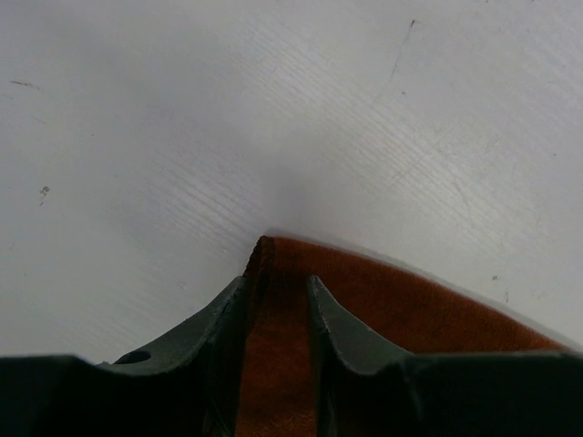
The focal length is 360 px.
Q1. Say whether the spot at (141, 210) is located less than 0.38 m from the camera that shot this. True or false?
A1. true

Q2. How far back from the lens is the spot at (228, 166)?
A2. The distance between the lens and the spot at (228, 166) is 16.3 cm.

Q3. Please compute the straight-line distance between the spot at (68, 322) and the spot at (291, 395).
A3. The distance of the spot at (68, 322) from the spot at (291, 395) is about 12.2 cm.

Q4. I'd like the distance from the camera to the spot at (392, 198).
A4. The spot at (392, 198) has a depth from the camera of 16.4 cm.

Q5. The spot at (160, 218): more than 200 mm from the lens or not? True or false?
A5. false

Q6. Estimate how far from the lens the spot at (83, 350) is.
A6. The camera is separated from the spot at (83, 350) by 18.7 cm.

